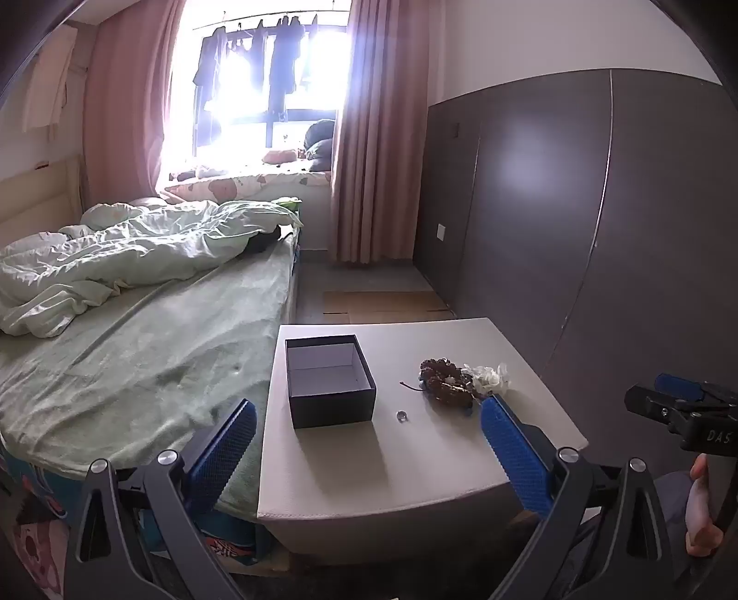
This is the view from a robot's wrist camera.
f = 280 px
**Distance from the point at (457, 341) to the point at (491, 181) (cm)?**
roughly 87.7cm

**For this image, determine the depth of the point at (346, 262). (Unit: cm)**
roughly 200.7cm

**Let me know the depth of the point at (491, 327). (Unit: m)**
roughly 0.557m

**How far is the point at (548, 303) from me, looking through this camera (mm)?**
roughly 780mm

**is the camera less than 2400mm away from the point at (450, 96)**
yep

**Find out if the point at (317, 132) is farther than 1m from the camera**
yep

